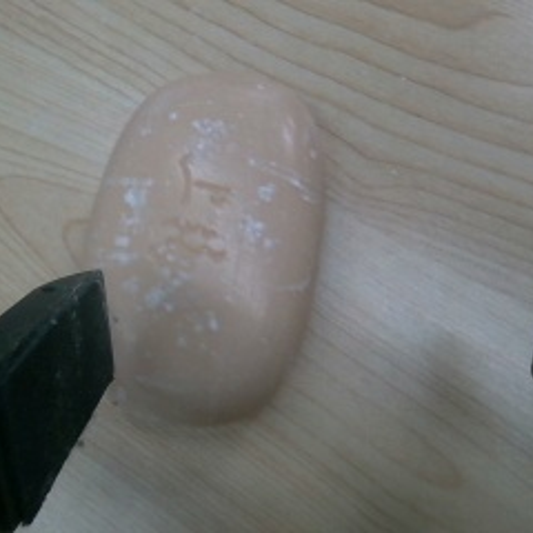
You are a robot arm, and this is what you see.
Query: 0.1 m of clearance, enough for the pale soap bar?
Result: Yep.
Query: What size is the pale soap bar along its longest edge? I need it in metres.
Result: 0.086 m.
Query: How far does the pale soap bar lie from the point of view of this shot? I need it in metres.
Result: 0.108 m.
